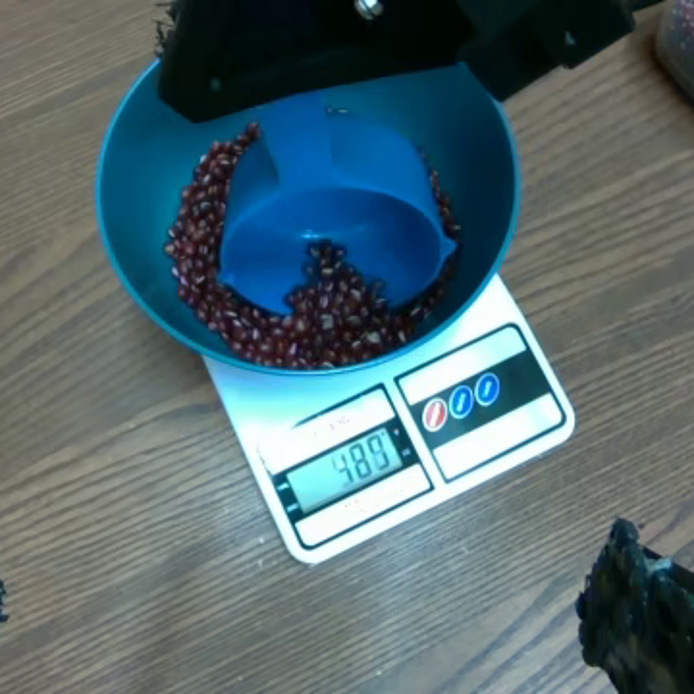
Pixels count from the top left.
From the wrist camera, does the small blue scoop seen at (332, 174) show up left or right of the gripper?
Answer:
right
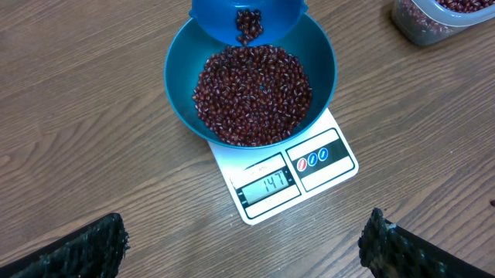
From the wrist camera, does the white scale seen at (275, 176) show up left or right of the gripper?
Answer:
right
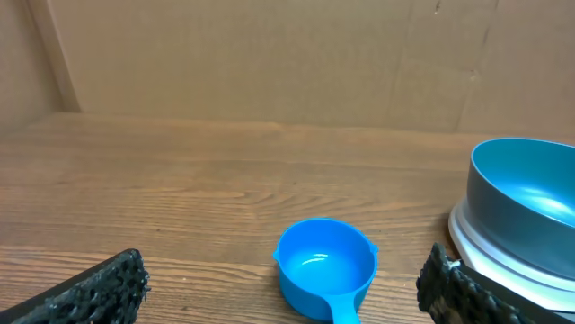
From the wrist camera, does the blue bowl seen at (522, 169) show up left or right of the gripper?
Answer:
right
